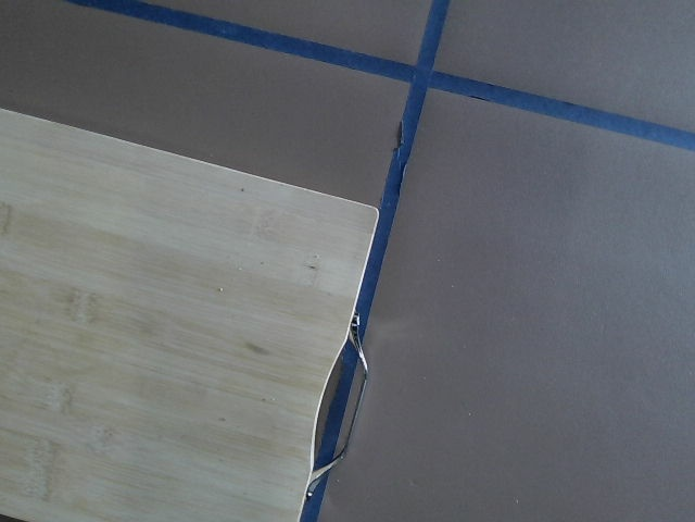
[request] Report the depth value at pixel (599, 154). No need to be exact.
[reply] 303 mm
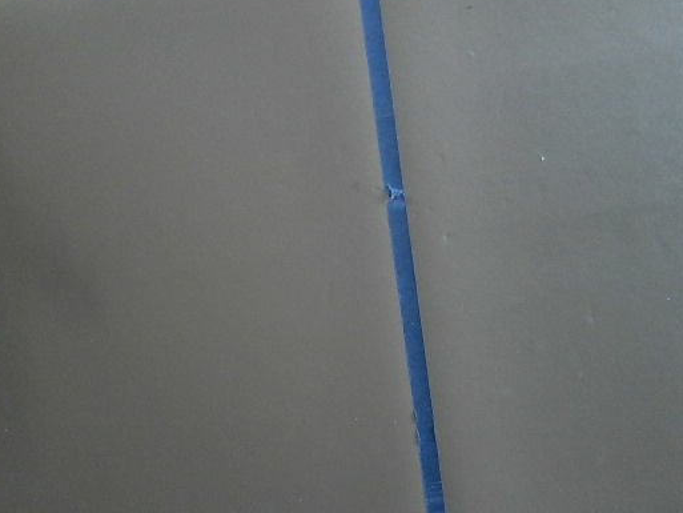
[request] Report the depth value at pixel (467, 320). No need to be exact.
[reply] 326 mm
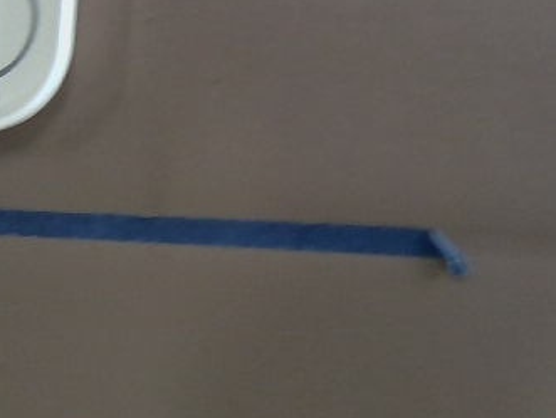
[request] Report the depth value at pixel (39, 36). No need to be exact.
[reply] 287 mm
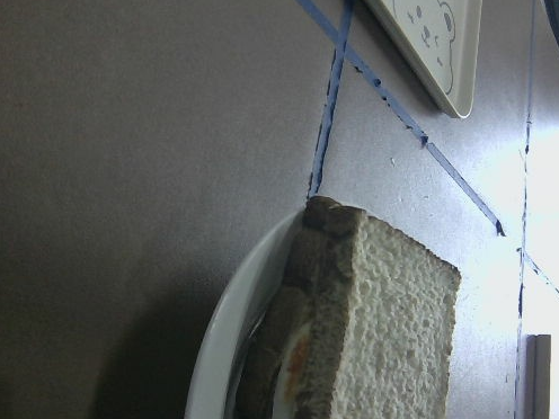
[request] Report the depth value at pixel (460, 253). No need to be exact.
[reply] 441 mm
